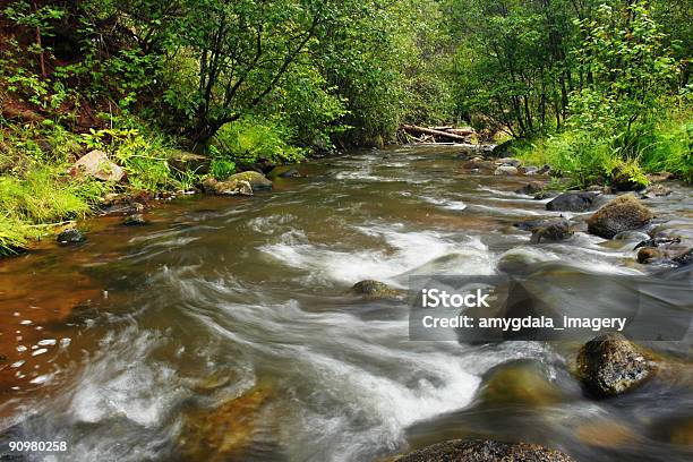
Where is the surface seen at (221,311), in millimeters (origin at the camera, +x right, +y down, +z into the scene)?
(-1130, 731, 4312)

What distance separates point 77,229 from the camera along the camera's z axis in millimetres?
6641

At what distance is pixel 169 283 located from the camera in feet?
16.3

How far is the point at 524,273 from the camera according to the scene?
16.2 ft

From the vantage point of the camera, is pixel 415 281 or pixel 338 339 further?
pixel 415 281

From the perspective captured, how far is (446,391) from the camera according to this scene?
3094mm

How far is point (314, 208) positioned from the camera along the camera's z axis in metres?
8.86

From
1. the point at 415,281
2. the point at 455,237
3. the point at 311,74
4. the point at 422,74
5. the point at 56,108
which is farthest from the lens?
the point at 422,74

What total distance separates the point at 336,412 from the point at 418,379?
0.66 m

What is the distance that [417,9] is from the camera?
774 inches

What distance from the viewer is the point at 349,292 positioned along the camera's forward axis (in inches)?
187

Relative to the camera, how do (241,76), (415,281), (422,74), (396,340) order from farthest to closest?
(422,74) > (241,76) > (415,281) > (396,340)

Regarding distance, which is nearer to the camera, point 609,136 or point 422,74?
point 609,136

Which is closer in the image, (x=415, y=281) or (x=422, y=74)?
(x=415, y=281)

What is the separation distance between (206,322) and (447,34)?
15295 millimetres

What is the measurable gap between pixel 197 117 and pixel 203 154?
87 centimetres

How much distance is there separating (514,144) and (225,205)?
1179 cm

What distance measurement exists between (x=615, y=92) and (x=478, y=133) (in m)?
15.0

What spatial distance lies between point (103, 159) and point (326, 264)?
5227mm

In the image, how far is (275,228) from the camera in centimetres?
736

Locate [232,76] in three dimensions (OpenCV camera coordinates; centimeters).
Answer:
(-276, -374, 1157)

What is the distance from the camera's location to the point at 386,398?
3.03 m

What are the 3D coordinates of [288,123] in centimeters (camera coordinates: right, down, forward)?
(-182, -334, 1492)
